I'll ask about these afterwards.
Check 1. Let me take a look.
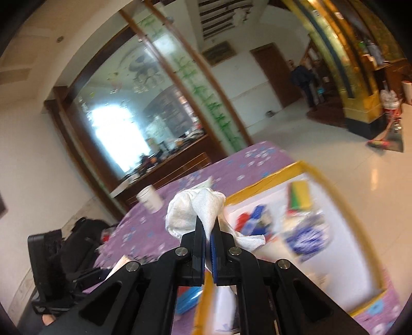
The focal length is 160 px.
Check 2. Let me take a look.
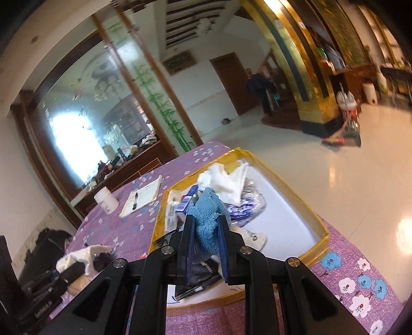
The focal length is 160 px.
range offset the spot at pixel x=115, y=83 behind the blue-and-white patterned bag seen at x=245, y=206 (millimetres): 899
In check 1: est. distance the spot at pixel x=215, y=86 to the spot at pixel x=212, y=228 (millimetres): 1322
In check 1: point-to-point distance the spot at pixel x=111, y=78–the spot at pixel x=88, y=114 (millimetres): 498
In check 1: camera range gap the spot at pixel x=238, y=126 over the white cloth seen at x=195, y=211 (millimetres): 1210
